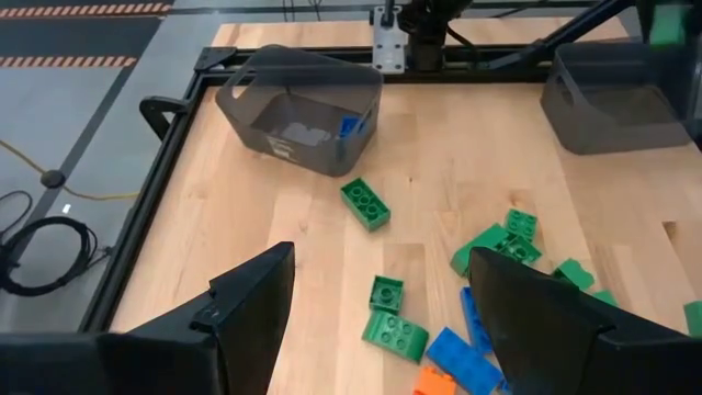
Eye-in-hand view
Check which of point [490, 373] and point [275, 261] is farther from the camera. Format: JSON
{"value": "point [490, 373]"}
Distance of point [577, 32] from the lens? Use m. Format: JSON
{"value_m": 0.489}
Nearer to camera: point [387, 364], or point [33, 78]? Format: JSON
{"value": "point [387, 364]"}
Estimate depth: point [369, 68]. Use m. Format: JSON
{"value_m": 0.491}
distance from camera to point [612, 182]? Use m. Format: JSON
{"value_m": 0.454}
